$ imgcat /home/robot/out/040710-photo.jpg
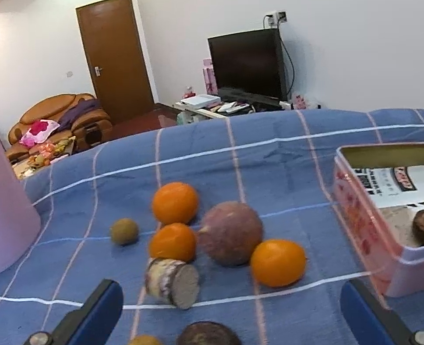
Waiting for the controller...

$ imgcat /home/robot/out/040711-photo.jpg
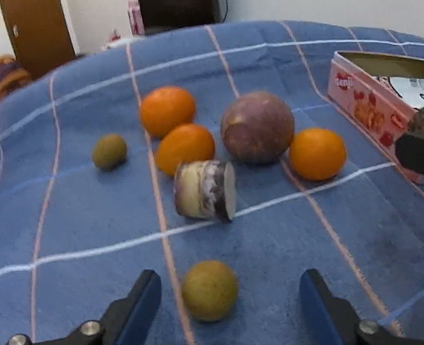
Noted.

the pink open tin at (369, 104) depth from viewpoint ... 0.194 m
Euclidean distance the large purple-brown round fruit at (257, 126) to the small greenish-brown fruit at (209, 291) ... 0.099 m
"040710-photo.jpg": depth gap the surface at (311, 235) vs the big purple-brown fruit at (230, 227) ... 0.030 m
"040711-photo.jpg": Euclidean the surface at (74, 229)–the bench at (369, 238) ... 0.183 m
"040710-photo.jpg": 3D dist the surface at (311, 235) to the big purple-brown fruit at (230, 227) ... 0.081 m
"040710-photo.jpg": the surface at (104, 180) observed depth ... 0.321 m
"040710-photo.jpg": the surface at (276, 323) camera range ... 0.150 m
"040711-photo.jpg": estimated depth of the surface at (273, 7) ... 1.196 m
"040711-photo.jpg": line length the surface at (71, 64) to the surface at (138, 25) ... 2.028 m
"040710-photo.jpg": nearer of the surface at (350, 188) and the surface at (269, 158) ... the surface at (350, 188)
